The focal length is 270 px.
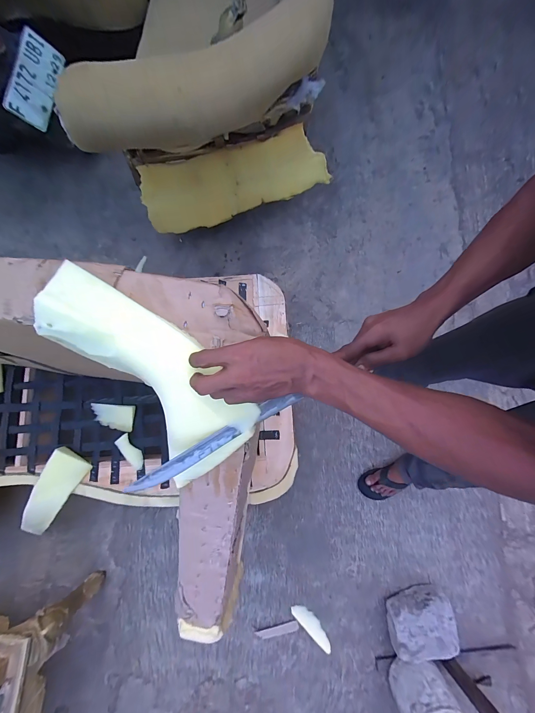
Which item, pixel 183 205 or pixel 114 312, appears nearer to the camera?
pixel 114 312

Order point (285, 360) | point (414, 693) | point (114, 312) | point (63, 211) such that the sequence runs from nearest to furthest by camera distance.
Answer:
point (285, 360) < point (114, 312) < point (414, 693) < point (63, 211)

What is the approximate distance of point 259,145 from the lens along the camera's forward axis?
94.2 centimetres

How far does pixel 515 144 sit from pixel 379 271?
0.998 m

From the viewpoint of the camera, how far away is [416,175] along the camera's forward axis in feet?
4.423

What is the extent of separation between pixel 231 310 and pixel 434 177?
60.19 inches

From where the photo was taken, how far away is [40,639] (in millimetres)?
693

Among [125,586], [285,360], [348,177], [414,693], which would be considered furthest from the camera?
[348,177]

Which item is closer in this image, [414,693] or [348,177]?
[414,693]

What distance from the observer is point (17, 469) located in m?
0.910

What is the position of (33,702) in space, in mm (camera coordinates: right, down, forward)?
(-596, 881, 695)

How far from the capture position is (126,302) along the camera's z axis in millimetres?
372

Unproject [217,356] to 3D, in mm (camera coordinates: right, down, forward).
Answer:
(-56, 0, 307)

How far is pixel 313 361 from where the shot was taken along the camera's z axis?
1.013ft

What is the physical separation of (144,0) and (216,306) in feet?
5.738

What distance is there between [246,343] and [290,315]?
921 mm

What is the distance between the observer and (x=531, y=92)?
1.417m

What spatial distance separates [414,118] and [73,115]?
1.577m

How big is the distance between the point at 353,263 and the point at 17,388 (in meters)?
1.412

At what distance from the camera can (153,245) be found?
4.492 feet

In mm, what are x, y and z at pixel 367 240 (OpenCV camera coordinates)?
(466, -542, 1273)

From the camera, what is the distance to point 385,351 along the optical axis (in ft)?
1.219
